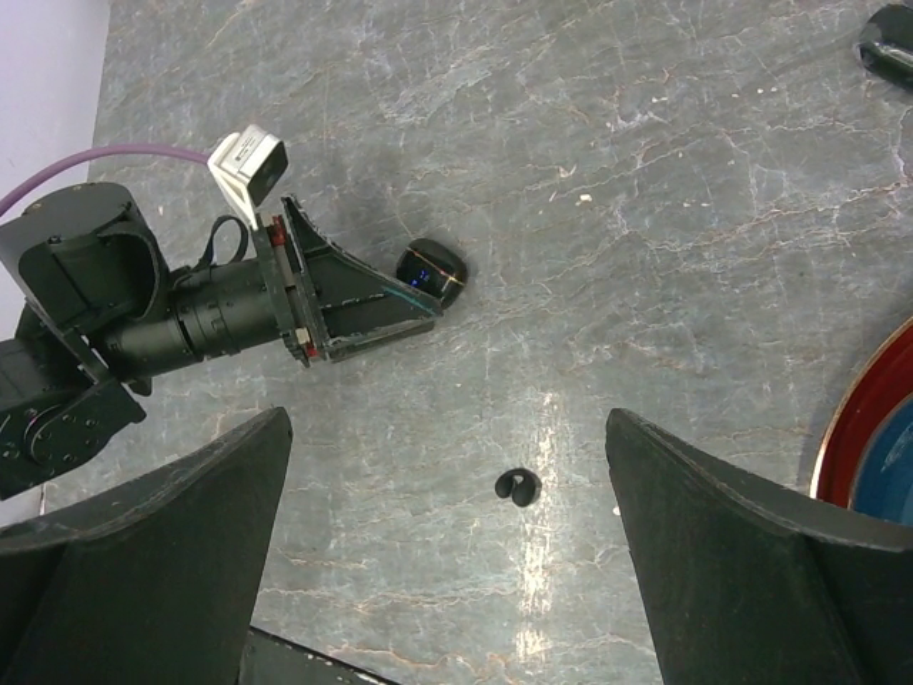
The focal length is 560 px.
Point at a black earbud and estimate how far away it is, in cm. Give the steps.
Location: (518, 484)
Opposite edges: (501, 477), (536, 495)
Span in the image = √((536 − 501)² + (495 − 477)²) = 39 px
Actual span ≈ 2.7 cm
Depth = focal length × actual span / span in the image = 560 × 2.7 / 39 = 38.8 cm
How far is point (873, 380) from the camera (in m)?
0.274
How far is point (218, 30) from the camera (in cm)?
57.4
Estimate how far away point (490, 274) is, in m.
0.401
